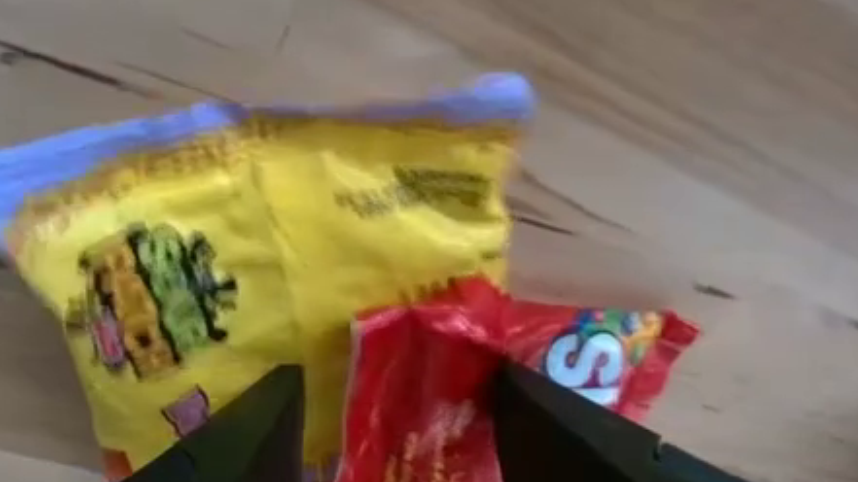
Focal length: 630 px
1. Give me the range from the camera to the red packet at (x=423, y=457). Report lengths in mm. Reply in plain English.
Roughly 110 millimetres.
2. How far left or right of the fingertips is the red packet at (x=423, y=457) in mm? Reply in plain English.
3 millimetres to the right.
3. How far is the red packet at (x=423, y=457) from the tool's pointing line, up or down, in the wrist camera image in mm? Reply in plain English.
11 millimetres down.
